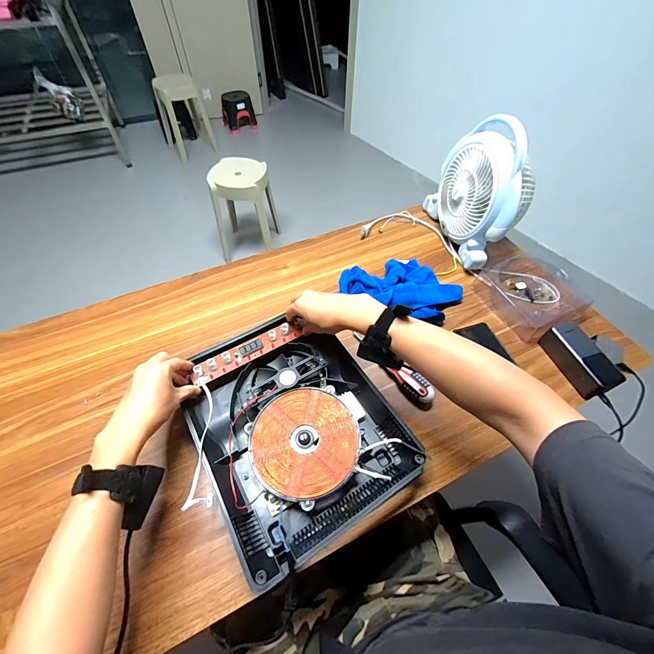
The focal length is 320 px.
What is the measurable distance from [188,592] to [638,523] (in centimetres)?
48.0

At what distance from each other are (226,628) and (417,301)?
64.4 centimetres

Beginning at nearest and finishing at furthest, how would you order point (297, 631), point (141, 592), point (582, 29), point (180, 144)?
1. point (141, 592)
2. point (297, 631)
3. point (582, 29)
4. point (180, 144)

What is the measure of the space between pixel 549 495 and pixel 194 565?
0.430 metres

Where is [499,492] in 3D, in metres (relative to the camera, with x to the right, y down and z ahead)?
(0.363, 0.349, 0.681)

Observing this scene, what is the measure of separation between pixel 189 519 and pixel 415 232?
0.755 metres

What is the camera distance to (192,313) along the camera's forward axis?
0.658 m

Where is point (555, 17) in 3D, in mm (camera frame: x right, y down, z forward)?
(741, -1003, 1048)

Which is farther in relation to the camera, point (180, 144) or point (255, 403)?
point (180, 144)

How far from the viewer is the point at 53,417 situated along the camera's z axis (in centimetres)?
53.4

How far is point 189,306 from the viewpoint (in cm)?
66.6

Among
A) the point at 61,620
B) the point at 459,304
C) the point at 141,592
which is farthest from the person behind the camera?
the point at 459,304

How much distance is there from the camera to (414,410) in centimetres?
54.6

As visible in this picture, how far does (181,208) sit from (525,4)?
223.5cm

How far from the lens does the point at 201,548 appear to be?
43.4 cm

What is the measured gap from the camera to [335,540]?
44.1cm

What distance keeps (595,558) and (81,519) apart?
45.8 centimetres

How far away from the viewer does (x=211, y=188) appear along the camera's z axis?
1.485 meters

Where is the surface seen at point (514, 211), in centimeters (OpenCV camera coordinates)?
(36.0, -22.2, 62.1)

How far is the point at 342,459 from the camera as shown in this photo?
0.450 m

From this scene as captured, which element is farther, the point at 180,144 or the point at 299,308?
the point at 180,144

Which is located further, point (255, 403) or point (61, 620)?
point (255, 403)

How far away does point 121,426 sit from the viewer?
0.380m
